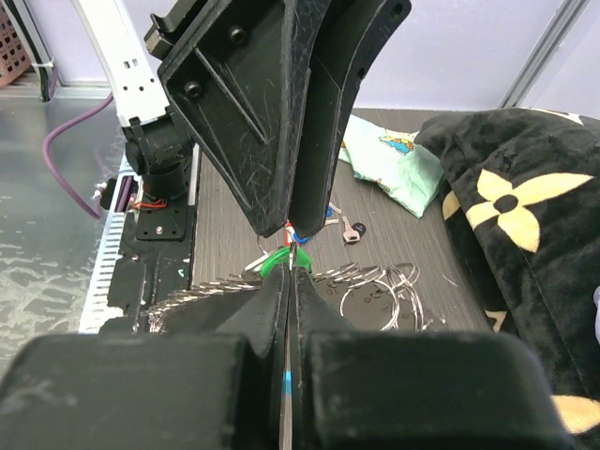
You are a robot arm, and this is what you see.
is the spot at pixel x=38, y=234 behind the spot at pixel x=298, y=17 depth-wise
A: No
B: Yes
B: Yes
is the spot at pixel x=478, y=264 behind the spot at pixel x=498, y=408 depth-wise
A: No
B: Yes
B: Yes
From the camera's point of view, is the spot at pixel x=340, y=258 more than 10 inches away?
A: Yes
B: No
A: Yes
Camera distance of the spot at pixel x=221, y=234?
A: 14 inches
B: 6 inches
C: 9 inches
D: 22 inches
D: 22 inches
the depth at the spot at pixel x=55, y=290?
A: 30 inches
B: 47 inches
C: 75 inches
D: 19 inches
D: 19 inches
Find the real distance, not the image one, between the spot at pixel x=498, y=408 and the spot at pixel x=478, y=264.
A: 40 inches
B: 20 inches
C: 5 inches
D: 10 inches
B: 20 inches
